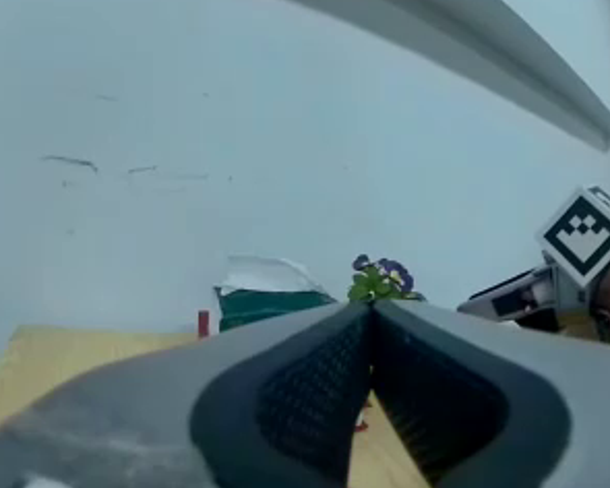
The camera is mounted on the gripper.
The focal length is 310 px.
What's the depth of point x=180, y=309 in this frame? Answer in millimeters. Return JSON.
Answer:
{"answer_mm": 521}
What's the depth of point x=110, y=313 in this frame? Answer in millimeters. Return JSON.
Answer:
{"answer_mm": 473}
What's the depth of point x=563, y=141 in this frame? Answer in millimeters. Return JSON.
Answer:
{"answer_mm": 1076}
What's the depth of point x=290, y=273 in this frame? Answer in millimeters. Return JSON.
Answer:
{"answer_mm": 424}
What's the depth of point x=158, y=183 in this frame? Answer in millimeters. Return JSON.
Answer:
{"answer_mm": 458}
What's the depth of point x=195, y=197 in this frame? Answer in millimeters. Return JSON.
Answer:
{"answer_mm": 487}
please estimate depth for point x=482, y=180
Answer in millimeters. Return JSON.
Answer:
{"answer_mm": 808}
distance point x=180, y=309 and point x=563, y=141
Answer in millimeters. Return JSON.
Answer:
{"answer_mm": 1572}
